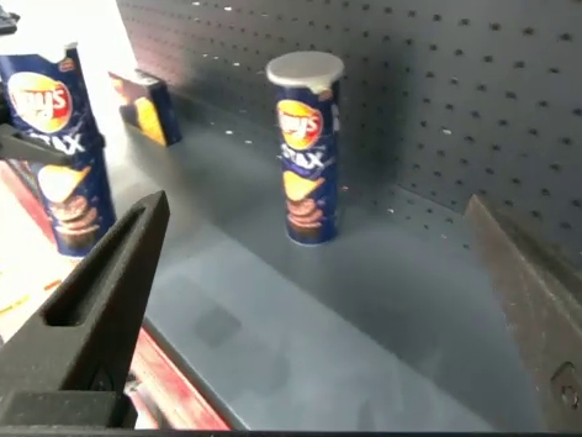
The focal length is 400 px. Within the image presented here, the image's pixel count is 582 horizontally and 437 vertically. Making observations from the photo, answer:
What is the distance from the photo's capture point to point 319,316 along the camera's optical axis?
402 millimetres

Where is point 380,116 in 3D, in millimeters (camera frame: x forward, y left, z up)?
(430, -96, 109)

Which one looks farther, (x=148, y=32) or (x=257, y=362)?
(x=148, y=32)

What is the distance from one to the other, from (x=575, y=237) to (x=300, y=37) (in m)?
0.349

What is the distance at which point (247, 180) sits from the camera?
0.577 metres

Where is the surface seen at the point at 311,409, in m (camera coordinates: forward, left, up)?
(0.338, -0.017, -0.160)

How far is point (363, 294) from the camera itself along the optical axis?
41.5cm

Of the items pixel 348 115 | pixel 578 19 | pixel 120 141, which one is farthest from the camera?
pixel 120 141

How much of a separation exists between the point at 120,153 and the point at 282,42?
0.338m

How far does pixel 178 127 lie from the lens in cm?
67.3

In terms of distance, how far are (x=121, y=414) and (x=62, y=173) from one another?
32.7cm

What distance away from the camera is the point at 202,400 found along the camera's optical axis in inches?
13.85

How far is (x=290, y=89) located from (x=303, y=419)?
0.905ft

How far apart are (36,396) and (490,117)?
372mm

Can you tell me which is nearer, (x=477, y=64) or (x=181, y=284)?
(x=477, y=64)

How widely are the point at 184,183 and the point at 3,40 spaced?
1.024 ft

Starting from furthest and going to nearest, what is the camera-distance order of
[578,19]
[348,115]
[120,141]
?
[120,141] → [348,115] → [578,19]

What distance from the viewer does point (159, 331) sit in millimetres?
405

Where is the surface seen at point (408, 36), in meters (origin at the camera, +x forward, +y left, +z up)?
(0.367, -0.108, 0.167)

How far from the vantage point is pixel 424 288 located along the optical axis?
0.414m

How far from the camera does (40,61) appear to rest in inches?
11.20

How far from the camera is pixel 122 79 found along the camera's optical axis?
65.9cm

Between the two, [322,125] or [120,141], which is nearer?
[322,125]
